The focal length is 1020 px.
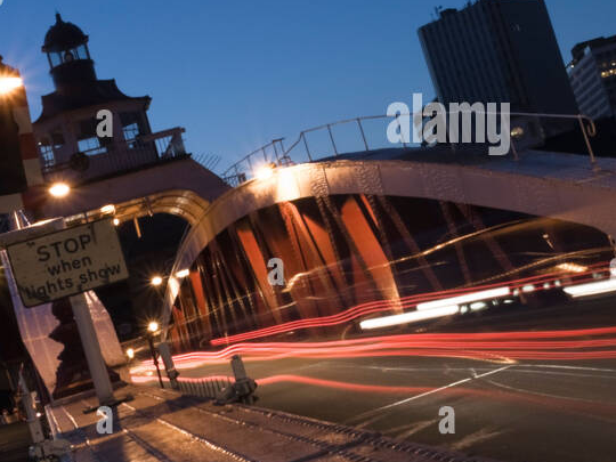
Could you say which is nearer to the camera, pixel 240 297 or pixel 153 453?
pixel 153 453

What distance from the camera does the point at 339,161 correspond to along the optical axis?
2835 centimetres

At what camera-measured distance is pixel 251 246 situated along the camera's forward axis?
38.7 m

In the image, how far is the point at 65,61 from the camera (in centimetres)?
6662

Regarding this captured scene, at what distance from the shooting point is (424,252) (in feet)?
84.9

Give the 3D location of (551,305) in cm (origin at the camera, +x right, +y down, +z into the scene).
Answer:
(594, 183, 2443)

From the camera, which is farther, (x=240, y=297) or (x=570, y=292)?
(x=240, y=297)

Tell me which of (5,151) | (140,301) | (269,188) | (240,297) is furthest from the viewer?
(140,301)

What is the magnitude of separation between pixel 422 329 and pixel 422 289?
57.9 inches

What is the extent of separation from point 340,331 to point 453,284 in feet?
20.1

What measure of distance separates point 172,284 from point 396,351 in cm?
2689

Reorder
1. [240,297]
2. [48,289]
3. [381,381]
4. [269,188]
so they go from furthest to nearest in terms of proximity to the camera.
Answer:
[240,297] → [269,188] → [381,381] → [48,289]

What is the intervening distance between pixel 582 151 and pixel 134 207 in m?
34.6

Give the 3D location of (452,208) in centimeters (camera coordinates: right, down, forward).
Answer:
(374, -59, 2615)

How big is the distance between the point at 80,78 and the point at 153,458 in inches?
2178

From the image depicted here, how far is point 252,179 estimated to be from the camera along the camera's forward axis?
1317 inches

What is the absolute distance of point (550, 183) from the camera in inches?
859

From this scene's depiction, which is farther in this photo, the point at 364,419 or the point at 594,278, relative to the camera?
the point at 594,278

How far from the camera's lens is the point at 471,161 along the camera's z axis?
24.2 m

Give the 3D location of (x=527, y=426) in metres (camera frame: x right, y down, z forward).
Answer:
(2.49, 2.22, 11.44)

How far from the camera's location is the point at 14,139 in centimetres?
1144

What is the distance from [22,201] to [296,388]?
13.0 m

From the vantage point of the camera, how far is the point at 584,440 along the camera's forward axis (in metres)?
9.96
